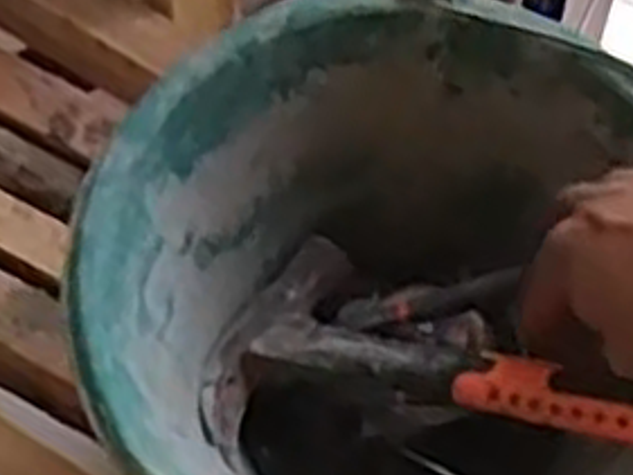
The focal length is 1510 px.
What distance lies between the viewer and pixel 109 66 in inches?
36.20

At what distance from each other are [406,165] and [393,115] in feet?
0.107

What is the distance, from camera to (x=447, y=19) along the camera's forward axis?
0.682 metres

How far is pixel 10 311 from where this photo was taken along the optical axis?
0.813 metres

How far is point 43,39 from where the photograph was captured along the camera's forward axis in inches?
37.30

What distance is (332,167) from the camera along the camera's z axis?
77.1 centimetres

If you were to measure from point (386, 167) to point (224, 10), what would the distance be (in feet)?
0.663

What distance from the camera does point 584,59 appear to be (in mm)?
671

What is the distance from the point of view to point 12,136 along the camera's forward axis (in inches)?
34.55

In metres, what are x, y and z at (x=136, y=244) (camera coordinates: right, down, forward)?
(-0.073, 0.003, 0.617)

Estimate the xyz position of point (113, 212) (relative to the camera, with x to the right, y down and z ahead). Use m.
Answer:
(-0.081, -0.010, 0.613)

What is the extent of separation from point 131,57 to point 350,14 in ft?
0.819

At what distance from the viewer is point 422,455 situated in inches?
29.60

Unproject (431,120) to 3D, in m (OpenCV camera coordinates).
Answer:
(0.056, -0.057, 0.735)

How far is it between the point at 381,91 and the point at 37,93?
248 millimetres

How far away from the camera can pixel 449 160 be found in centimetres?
75.2

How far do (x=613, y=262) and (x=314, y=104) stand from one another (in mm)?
215

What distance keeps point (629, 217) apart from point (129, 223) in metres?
0.200
